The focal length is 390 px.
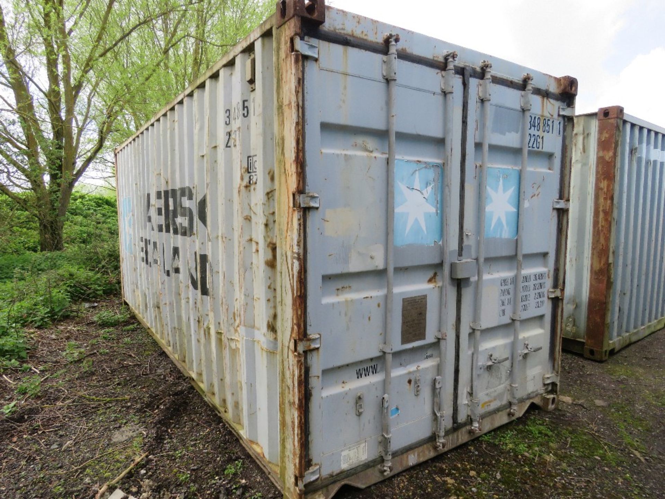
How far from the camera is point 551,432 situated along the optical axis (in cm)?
314

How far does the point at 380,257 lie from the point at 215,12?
1161cm

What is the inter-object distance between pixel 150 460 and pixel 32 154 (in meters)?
10.0

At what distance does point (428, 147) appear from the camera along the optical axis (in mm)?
2561

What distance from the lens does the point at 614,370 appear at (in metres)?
4.54

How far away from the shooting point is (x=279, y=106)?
215 cm

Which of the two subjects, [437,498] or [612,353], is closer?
[437,498]

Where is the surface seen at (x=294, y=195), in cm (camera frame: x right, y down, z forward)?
(-20, -28, 208)

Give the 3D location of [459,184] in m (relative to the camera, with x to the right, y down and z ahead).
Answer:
(0.87, -0.44, 2.68)

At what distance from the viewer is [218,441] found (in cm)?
303

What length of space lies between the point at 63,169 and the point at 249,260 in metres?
10.4

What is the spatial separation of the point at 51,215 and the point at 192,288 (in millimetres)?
9266

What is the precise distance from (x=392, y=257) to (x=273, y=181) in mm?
849

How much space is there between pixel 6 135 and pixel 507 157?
36.4 feet

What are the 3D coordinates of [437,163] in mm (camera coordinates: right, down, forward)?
(692, -566, 2590)

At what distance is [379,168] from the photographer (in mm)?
2369

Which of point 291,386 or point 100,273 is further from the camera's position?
point 100,273

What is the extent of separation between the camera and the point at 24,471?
2840 millimetres

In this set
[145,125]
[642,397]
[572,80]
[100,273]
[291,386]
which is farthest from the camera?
[100,273]

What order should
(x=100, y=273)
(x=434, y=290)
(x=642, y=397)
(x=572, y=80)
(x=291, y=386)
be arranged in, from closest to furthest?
(x=291, y=386), (x=434, y=290), (x=572, y=80), (x=642, y=397), (x=100, y=273)

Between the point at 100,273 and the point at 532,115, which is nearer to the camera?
the point at 532,115

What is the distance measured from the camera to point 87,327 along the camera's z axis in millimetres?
6137

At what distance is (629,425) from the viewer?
3.33m
